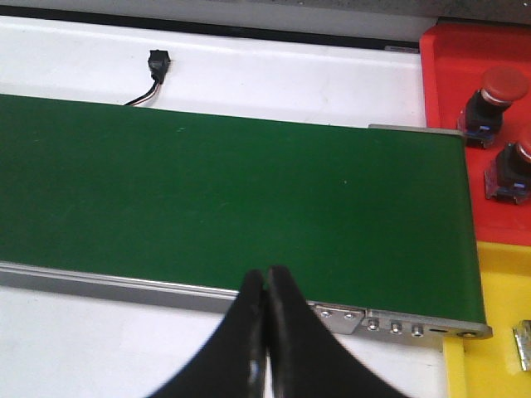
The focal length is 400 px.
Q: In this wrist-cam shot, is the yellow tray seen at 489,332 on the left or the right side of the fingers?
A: right
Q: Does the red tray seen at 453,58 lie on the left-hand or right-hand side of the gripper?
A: right
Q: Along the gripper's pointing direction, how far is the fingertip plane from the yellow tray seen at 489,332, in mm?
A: 110 mm
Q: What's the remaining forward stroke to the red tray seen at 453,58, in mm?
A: 375 mm
